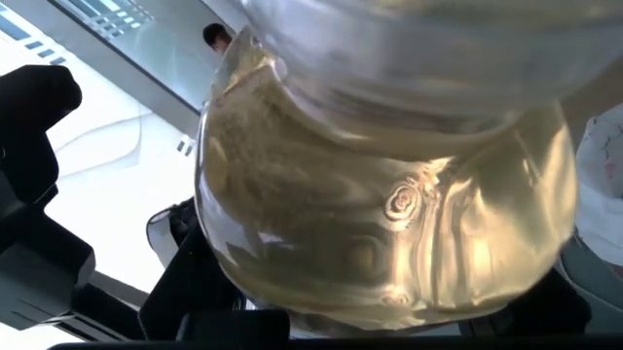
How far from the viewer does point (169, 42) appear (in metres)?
1.15

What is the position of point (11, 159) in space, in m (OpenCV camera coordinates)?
(-0.158, -0.007, 0.165)

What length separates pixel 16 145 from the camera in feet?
0.54

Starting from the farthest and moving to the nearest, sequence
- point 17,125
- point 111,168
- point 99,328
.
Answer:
point 111,168 > point 99,328 > point 17,125

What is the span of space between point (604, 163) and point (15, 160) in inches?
24.93

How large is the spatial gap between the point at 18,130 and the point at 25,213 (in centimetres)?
5.0

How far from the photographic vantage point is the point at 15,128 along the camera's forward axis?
16.4cm

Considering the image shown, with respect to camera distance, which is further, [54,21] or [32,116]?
[54,21]

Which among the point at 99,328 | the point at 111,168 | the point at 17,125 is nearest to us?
the point at 17,125

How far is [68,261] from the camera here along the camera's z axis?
20.1 centimetres

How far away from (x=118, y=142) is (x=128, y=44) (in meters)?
0.36

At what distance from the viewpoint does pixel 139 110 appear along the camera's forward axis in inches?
39.68

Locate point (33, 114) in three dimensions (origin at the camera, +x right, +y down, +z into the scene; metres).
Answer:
(-0.150, -0.032, 0.169)

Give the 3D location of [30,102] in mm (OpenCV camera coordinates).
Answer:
(-151, -39, 168)

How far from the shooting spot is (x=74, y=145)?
0.88 meters

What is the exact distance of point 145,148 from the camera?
98.5 cm

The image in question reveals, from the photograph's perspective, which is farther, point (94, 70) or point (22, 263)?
point (94, 70)

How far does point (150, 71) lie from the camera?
106.7 centimetres

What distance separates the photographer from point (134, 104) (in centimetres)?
100.3

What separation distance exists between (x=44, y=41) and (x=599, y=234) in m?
1.35

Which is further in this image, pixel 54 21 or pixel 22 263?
pixel 54 21

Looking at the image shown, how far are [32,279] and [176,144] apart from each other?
3.001 ft

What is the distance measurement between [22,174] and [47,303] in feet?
0.29
